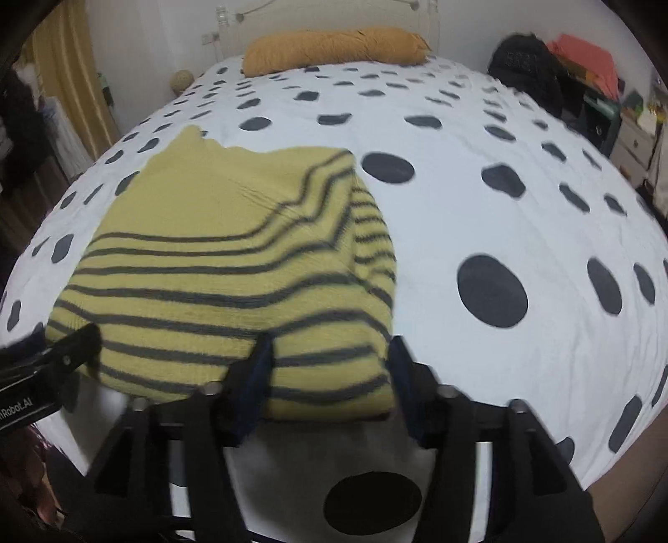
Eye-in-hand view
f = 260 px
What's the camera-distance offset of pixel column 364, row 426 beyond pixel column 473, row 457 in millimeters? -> roughly 78 mm
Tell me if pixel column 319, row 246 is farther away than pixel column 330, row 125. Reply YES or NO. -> NO
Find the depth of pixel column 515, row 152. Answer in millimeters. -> roughly 281 mm
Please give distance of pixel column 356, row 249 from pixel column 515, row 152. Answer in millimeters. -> roughly 341 mm
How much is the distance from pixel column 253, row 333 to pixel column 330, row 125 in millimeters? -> roughly 345 mm
